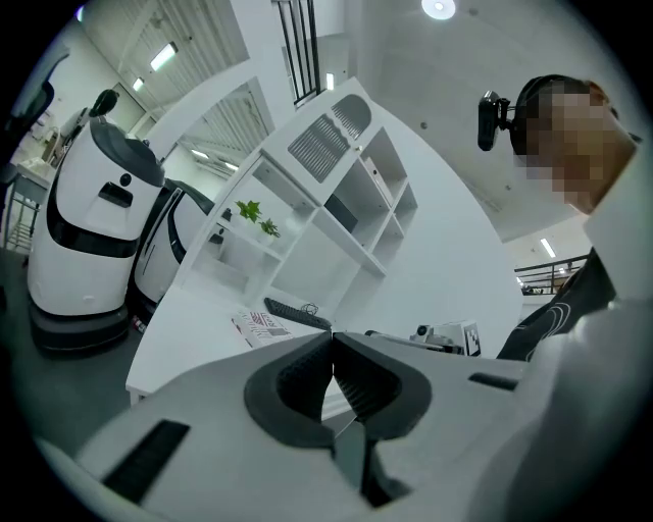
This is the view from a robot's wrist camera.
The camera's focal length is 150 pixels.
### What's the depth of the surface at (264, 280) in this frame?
around 55.7cm

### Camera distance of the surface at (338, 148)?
around 55.1cm

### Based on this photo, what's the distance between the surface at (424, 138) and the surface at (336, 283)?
around 505.5cm

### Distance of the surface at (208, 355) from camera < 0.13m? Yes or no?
no

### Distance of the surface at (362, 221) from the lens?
around 96.3cm

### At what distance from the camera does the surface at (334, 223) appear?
around 66.7cm

